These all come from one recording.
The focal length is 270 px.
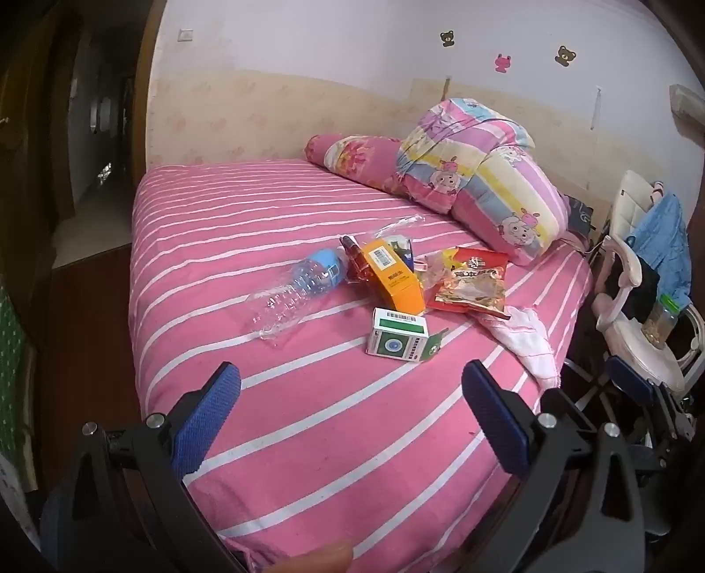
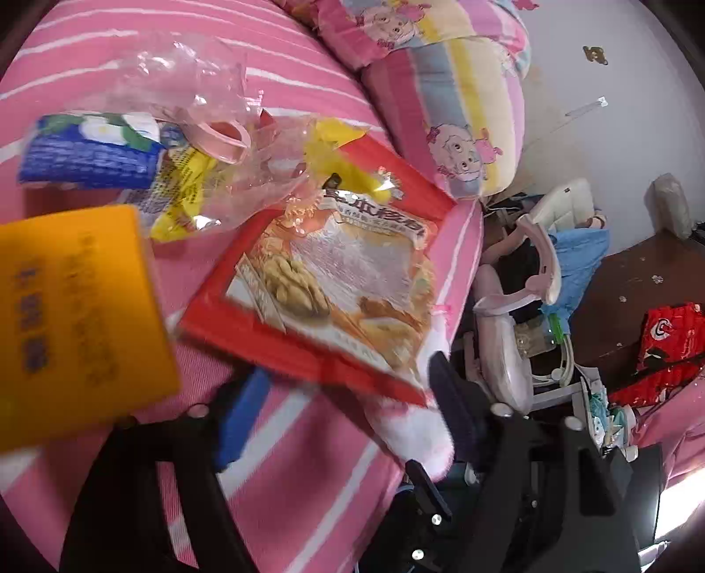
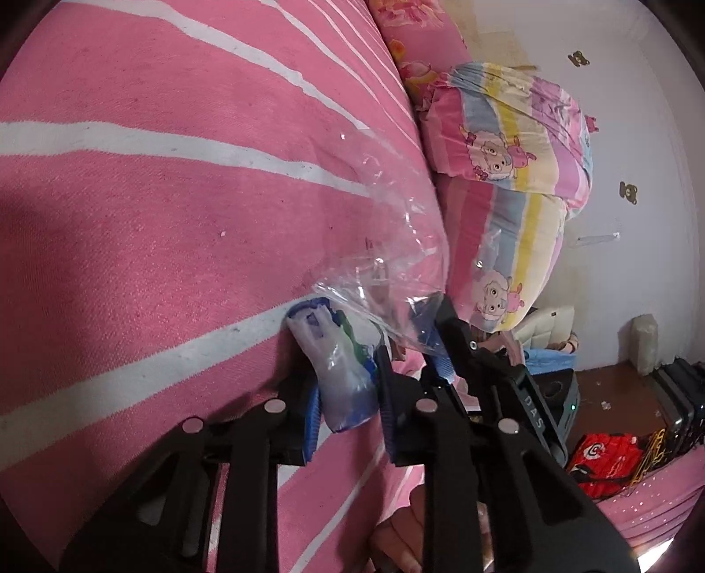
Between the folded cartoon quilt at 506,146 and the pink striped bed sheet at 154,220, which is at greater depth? folded cartoon quilt
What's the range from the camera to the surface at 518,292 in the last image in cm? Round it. 46
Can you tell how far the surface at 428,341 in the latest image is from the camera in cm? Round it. 16
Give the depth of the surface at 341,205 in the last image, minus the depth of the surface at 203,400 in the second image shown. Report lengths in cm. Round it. 6
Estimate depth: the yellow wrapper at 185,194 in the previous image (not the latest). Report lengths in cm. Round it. 10
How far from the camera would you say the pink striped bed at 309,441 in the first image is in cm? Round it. 21
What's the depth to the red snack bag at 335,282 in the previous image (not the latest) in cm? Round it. 15
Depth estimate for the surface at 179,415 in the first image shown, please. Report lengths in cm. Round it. 7
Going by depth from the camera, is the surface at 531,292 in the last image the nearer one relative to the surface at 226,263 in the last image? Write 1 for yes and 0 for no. 0
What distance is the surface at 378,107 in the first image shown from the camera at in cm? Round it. 179
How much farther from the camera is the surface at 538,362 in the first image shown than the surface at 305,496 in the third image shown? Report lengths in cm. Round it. 24
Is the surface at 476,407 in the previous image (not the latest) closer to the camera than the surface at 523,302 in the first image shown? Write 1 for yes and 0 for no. 1
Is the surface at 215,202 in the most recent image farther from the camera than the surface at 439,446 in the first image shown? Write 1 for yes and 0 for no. 0
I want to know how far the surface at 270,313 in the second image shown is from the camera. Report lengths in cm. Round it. 11
